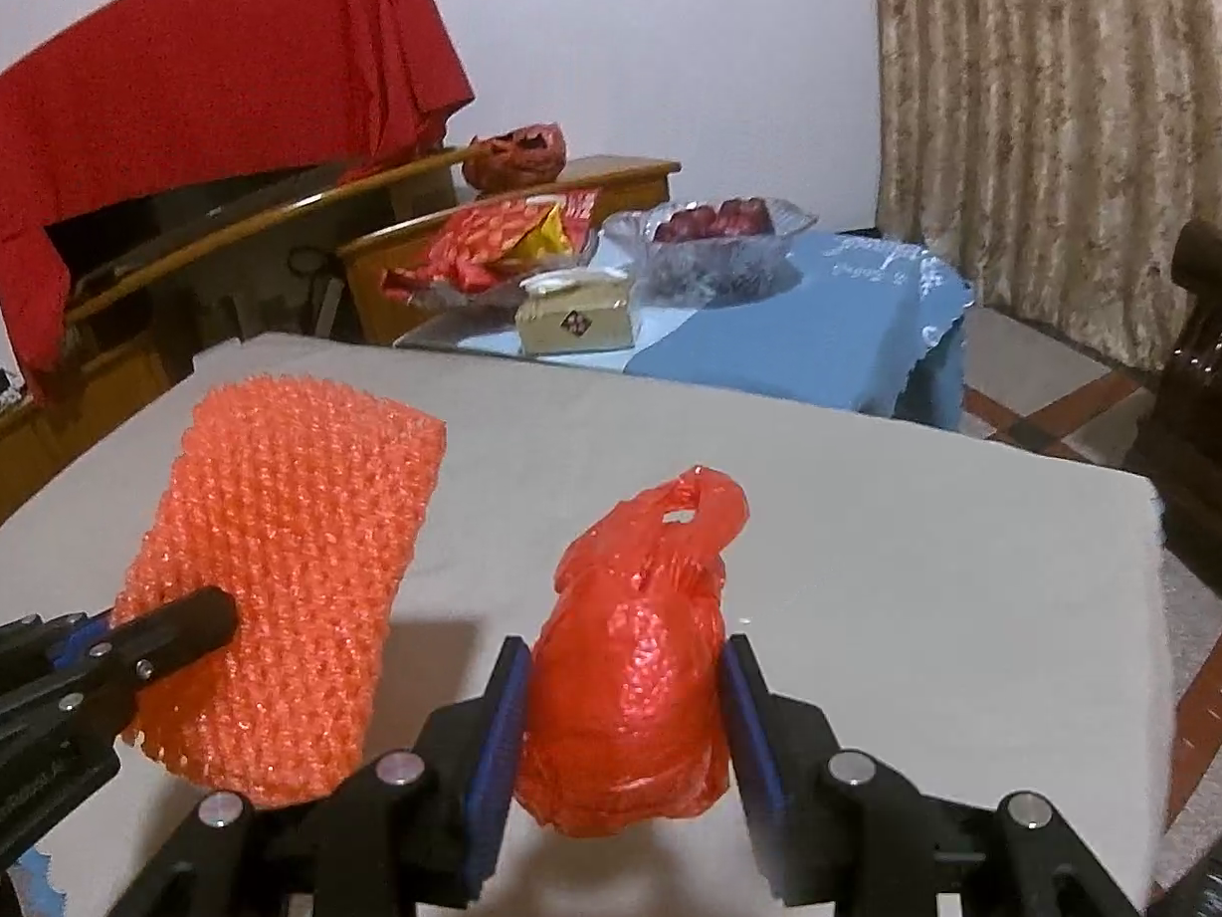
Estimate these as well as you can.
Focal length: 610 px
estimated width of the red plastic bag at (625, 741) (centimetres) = 3.5
